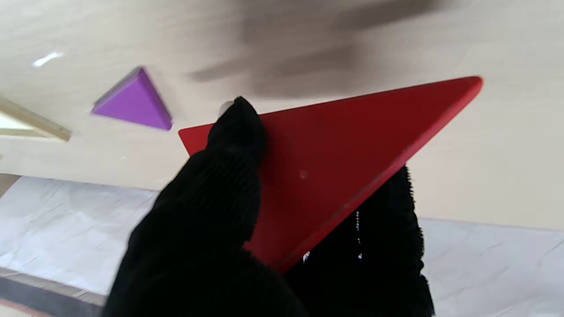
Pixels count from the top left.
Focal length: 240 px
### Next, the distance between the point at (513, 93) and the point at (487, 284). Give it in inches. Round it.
20 inches

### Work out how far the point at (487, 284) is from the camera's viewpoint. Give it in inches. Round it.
Approximately 17 inches.

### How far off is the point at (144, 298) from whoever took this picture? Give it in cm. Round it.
Looks like 5 centimetres.

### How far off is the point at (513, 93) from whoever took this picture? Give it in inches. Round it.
It's roughly 4 inches from the lens.

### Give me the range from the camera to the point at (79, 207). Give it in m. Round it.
Close to 0.70 metres.

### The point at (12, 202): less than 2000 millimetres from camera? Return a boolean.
True

